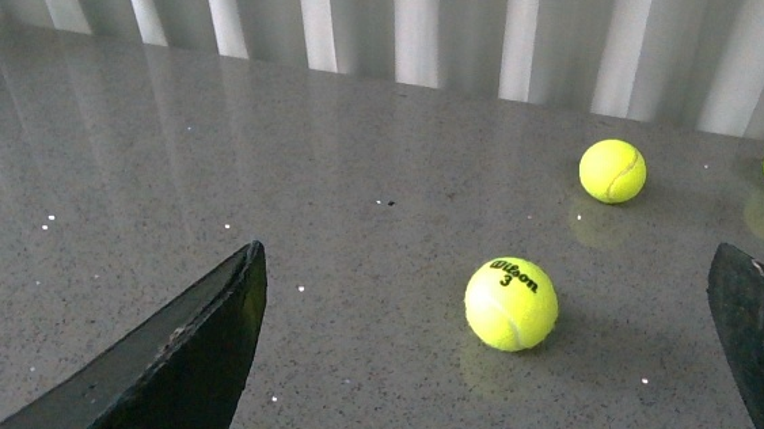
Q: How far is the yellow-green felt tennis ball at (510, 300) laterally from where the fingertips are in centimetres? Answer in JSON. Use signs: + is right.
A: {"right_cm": 4.5}
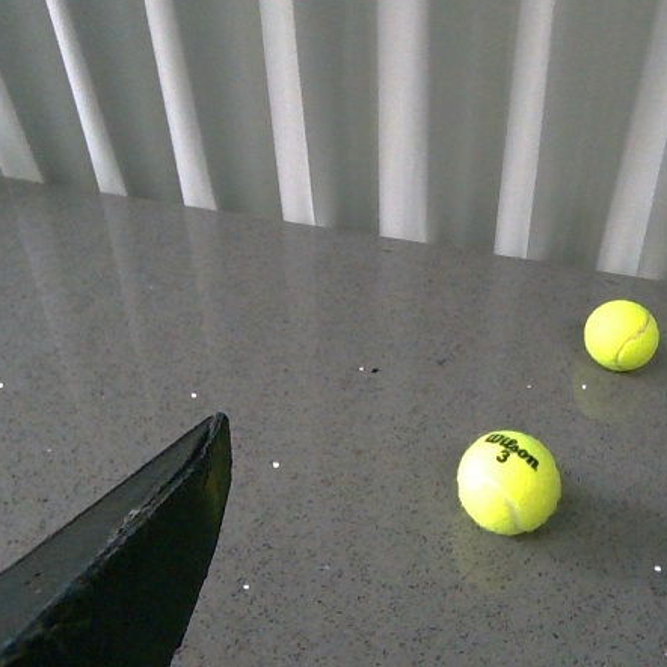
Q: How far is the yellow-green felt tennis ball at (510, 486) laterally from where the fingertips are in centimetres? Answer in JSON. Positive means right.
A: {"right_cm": 5.0}
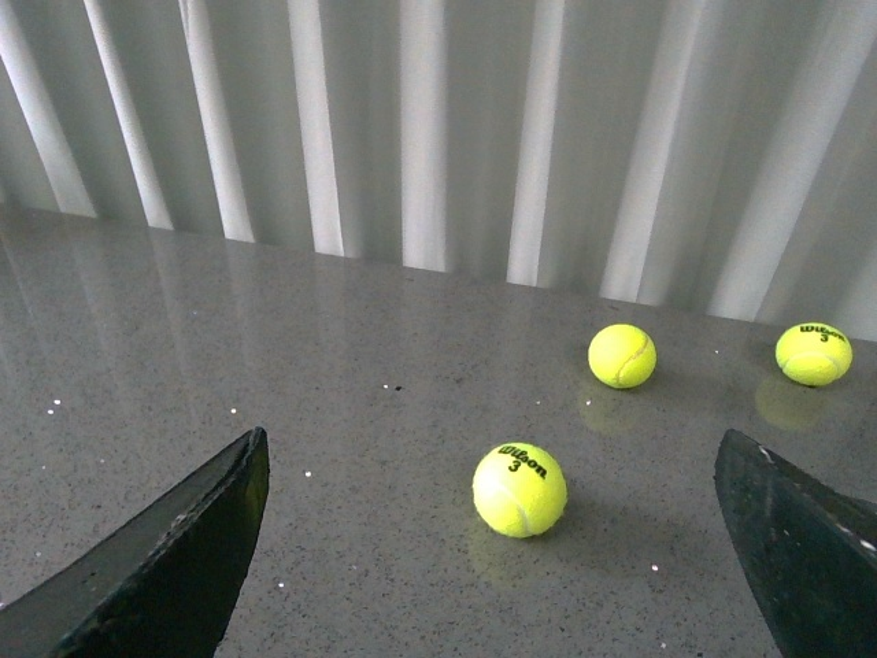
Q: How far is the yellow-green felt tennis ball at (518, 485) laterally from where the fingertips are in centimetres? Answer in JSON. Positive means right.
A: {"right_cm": 4.7}
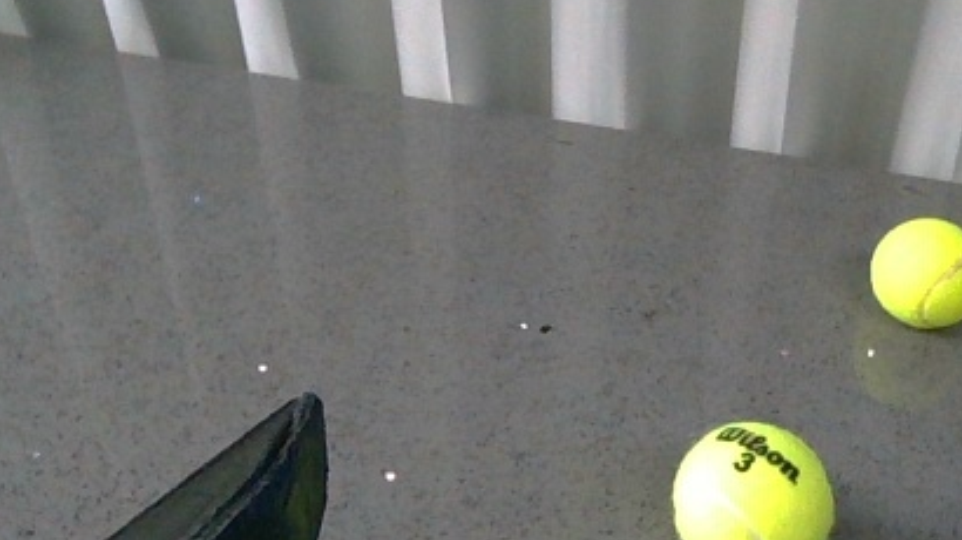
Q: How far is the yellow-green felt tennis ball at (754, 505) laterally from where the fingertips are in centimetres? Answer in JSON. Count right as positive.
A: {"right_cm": 4.7}
